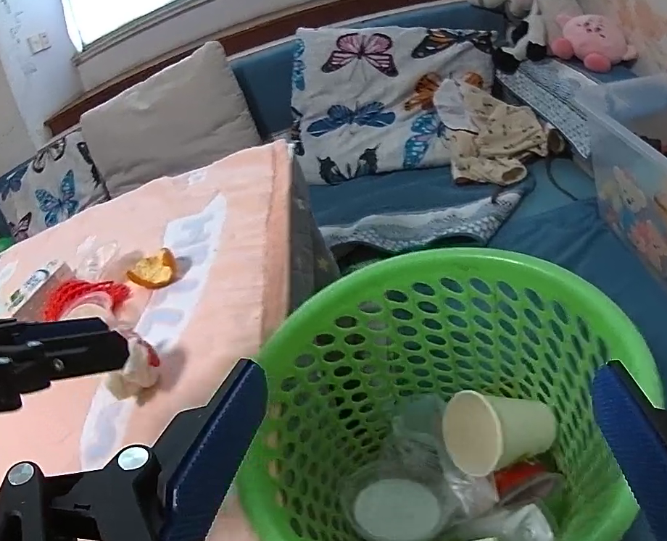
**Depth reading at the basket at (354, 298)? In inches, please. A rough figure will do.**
about 14 in

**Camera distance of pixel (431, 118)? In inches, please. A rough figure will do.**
about 43 in

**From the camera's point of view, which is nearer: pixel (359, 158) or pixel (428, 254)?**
pixel (428, 254)

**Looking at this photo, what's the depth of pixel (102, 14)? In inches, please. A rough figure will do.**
about 72 in

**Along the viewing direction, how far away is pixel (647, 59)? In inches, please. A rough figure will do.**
about 30 in

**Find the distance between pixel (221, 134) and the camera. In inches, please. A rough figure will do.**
about 50 in

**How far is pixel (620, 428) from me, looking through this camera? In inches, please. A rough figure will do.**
about 3 in

